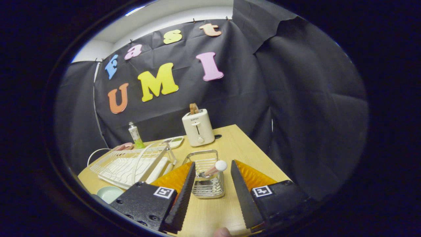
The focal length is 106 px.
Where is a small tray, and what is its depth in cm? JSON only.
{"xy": [175, 141], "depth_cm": 56.3}
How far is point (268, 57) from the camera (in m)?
0.56
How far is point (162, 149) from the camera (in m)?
0.36
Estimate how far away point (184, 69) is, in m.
0.72
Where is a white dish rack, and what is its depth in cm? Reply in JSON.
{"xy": [131, 164], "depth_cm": 30.7}
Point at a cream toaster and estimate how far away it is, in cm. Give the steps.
Location: (198, 128)
Opposite edges: (185, 131), (211, 124)
Size in pixels = sqrt((211 - 185)^2 + (131 - 124)^2) = 27 px
Actual size: about 11.8 cm
Distance = focal length * actual size / size in pixels = 106 * 11.8 / 27 = 46.3 cm
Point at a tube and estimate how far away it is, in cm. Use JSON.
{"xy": [136, 134], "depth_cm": 50.9}
